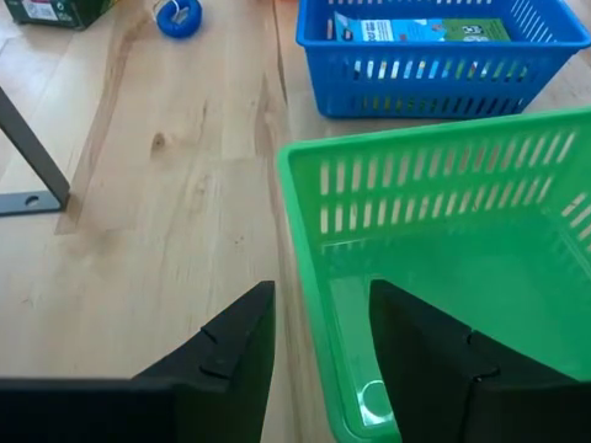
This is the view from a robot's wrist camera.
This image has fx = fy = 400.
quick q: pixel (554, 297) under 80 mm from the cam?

No

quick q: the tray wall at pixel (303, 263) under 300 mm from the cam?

Yes

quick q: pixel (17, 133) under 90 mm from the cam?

No

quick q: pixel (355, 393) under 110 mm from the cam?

No

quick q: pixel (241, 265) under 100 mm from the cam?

No

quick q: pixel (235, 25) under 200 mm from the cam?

No

